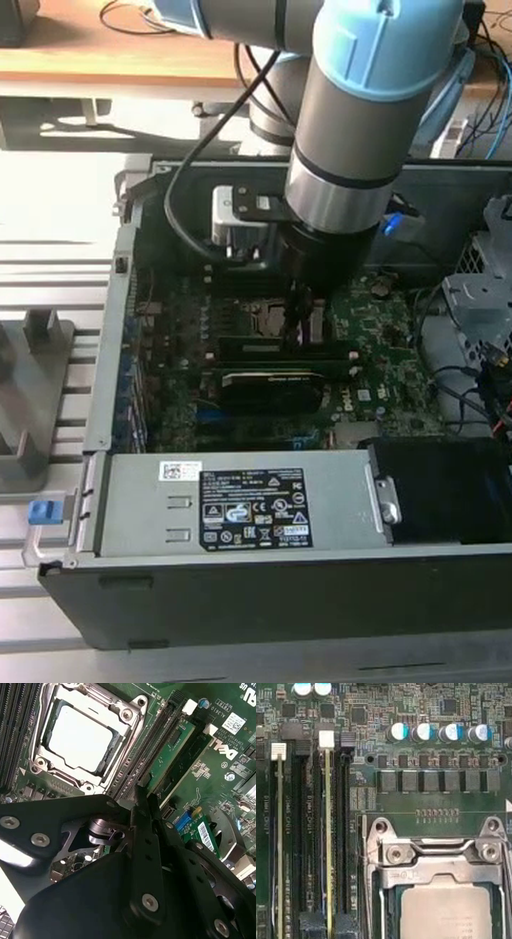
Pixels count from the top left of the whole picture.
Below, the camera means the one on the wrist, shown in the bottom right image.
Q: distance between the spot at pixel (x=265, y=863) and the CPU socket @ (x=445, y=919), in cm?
8.7 cm

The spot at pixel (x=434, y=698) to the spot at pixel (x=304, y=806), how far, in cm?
8.3 cm

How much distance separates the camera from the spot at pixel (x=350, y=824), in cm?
20.0 cm

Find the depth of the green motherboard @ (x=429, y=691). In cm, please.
20.9 cm

